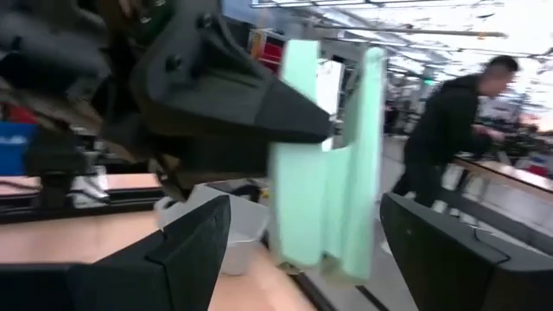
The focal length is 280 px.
A string stretched from the stapler at (333, 155) to pixel (181, 232) would measure 7.1 centimeters.
The real-world distance between pixel (155, 55) and pixel (528, 286) is approximately 11.3 centimeters.
Between the stapler at (333, 155) and pixel (181, 232), the one that lies farther from the camera is the stapler at (333, 155).
Pixel (232, 228) appears at a camera distance of 60.5 centimeters.
In this image, the depth of pixel (236, 89) is roughly 11.3 centimeters.
The camera depth at pixel (155, 55) is 9.5 centimeters.
Measured in 3D, the distance from pixel (337, 266) to pixel (236, 89) is 7.9 centimeters.
